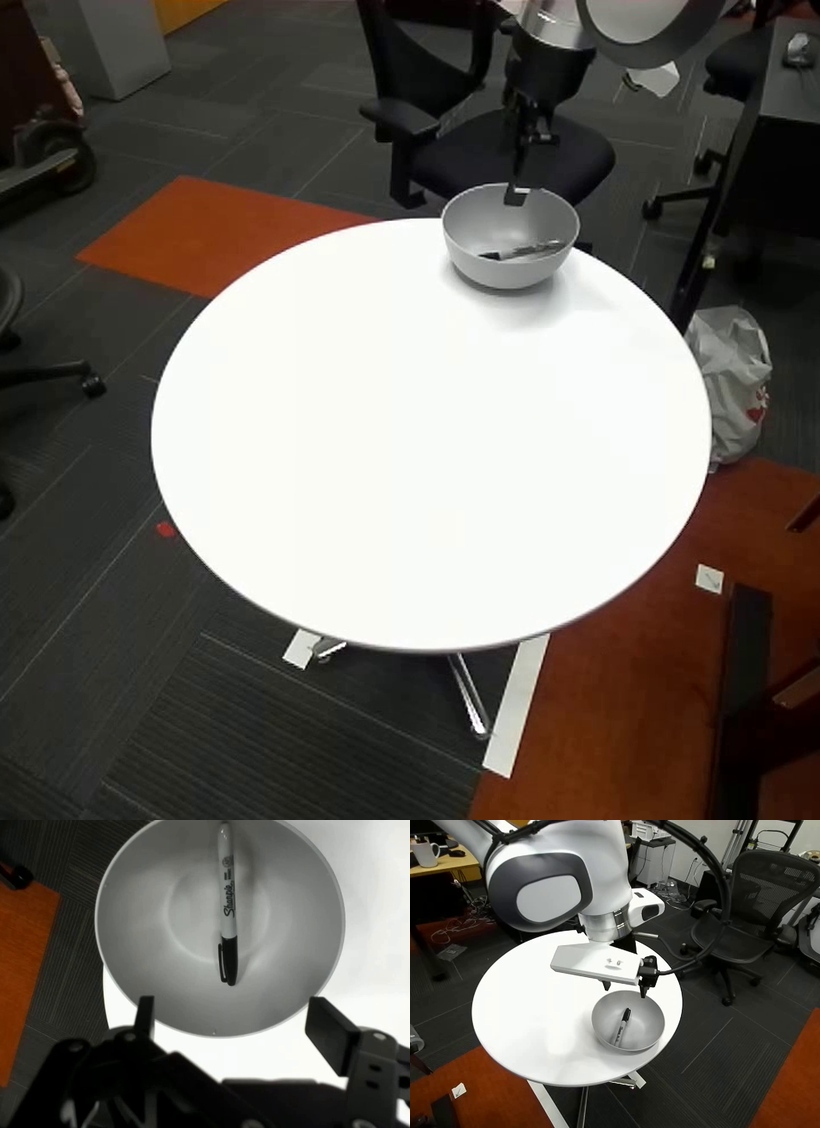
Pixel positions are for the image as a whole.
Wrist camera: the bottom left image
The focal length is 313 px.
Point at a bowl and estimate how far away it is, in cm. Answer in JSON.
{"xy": [134, 927], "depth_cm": 26.4}
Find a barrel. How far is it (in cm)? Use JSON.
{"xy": [226, 871], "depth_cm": 23.0}
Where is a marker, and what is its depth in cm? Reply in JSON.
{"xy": [229, 921], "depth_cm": 24.9}
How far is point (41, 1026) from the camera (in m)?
1.441
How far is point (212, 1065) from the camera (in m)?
0.367
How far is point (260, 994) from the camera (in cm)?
27.1
